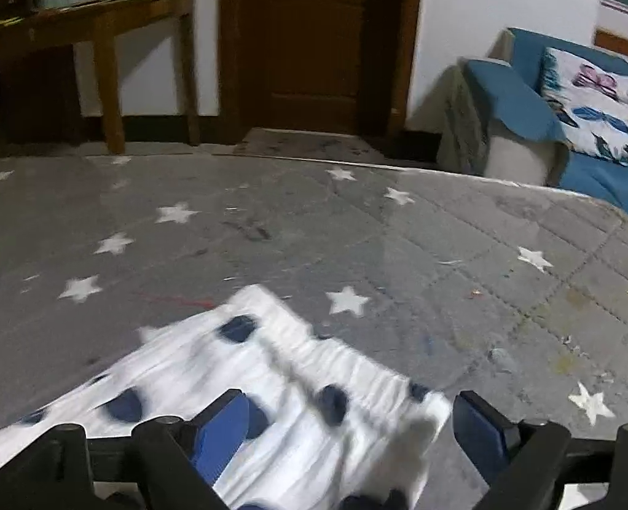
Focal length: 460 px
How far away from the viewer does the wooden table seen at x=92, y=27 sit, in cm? Approximately 113.9 centimetres.
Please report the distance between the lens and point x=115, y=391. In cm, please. Looks like 17.7 centimetres.
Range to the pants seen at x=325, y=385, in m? Somewhere near 0.190 metres.
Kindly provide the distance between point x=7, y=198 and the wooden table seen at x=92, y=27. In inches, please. Approximately 43.5 inches.
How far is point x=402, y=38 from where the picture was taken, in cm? Roughly 173.1 centimetres.
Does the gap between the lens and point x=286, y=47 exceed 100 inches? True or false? false
